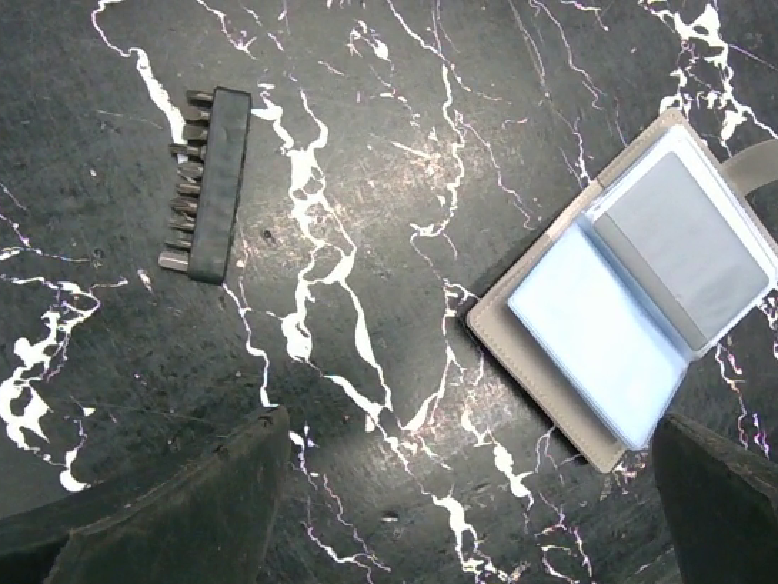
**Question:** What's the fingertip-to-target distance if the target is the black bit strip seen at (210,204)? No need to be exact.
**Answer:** 16cm.

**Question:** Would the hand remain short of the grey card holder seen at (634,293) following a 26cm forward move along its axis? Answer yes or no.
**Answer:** No.

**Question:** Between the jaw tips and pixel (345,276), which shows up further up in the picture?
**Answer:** Pixel (345,276).

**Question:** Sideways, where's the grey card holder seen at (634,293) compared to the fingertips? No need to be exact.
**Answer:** Right: 8cm.

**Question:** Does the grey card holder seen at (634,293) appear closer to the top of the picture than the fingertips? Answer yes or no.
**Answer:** Yes.

